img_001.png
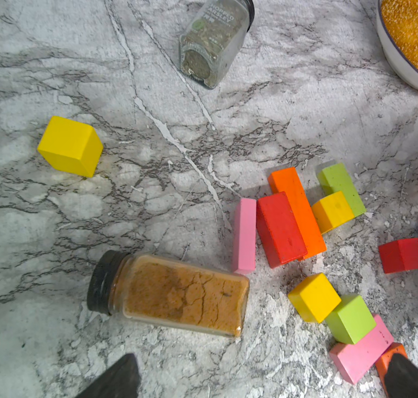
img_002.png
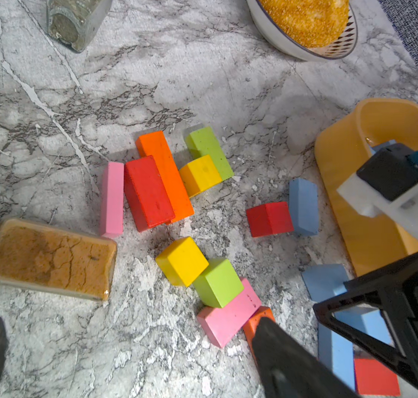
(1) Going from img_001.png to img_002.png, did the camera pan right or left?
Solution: right
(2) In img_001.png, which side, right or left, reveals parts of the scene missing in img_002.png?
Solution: left
